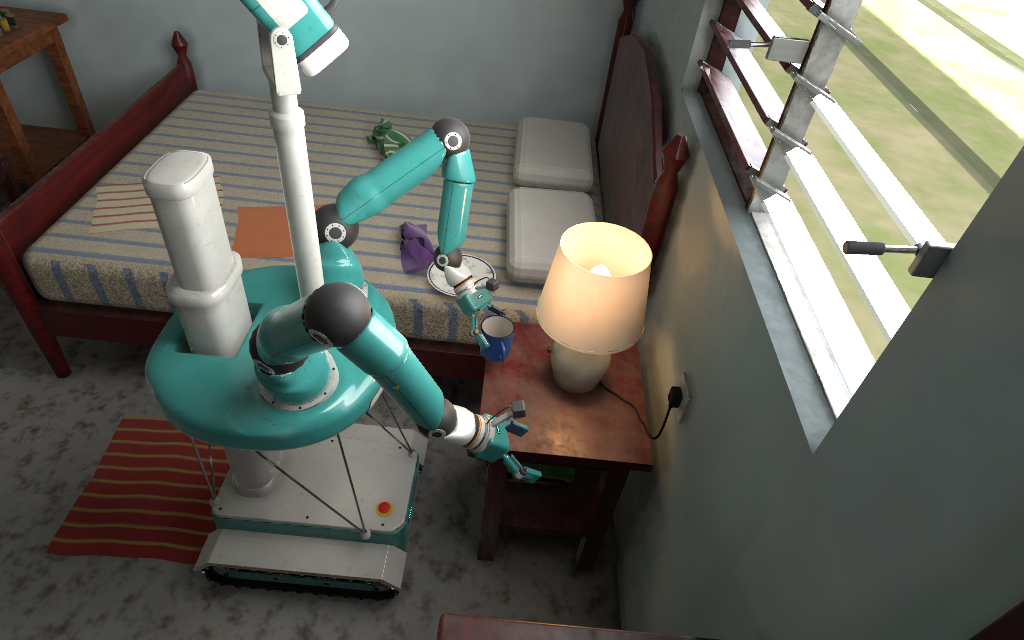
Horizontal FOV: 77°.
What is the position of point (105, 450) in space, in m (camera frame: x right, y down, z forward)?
(-1.317, 0.423, 2.075)

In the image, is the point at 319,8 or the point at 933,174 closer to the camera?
the point at 319,8

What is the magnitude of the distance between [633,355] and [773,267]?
645mm

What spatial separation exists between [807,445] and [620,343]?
1.963 ft

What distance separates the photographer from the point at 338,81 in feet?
9.676

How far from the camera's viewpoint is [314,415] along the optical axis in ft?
4.236

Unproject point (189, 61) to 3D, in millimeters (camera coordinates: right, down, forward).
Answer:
(-1446, -1159, 2872)

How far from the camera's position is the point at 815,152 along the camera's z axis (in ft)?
14.395

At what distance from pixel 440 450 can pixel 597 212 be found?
3.504 feet

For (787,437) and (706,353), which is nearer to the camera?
(787,437)

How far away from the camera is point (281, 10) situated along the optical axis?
3.141ft

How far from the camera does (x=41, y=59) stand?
2.954 meters

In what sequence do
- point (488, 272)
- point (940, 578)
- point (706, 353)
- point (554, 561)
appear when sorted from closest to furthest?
point (940, 578) < point (706, 353) < point (554, 561) < point (488, 272)

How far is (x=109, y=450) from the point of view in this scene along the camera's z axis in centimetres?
207.5

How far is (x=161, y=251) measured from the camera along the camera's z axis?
6.673 feet

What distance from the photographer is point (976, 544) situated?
56.8 cm

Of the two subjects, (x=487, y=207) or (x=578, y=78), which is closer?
(x=487, y=207)

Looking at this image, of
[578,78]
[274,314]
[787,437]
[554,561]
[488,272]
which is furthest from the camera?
[578,78]

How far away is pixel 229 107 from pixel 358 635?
7.344 feet

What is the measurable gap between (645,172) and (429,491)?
1.204 metres

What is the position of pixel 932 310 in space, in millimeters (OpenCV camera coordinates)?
(431, -10, 657)

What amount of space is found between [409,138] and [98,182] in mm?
1140

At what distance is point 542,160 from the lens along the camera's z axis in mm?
2513
